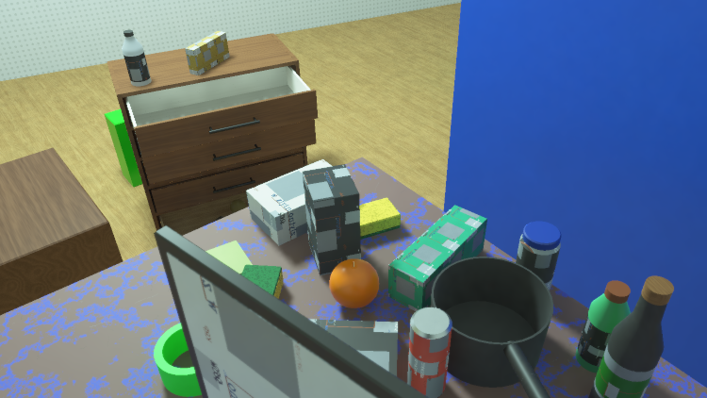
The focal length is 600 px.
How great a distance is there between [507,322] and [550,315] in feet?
0.393

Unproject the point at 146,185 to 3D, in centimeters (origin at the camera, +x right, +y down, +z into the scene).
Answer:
(-76.9, -5.1, 225.8)

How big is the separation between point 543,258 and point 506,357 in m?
0.189

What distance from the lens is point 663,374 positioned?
2.719 ft

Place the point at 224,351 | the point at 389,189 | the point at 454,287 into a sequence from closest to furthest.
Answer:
the point at 224,351 < the point at 454,287 < the point at 389,189

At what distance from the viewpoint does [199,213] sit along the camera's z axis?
2.530 m

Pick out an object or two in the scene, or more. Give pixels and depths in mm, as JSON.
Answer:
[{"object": "bottle", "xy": [601, 324], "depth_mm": 783}, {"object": "sponge", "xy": [378, 218], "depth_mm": 1083}, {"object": "jar", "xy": [539, 250], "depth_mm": 897}]

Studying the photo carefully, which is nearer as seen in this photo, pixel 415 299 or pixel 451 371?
pixel 451 371

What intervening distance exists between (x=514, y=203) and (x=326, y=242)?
603mm

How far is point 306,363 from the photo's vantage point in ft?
0.874

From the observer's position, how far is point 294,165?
2469 millimetres

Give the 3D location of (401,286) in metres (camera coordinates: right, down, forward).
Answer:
(0.075, 0.137, 0.932)

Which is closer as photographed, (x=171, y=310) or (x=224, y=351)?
(x=224, y=351)

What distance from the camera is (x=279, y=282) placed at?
97.1cm

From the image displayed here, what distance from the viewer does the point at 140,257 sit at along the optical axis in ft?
3.486

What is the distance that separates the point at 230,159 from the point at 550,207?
3.941 ft

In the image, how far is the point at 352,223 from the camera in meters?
0.965

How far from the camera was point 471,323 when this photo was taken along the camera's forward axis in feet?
2.990
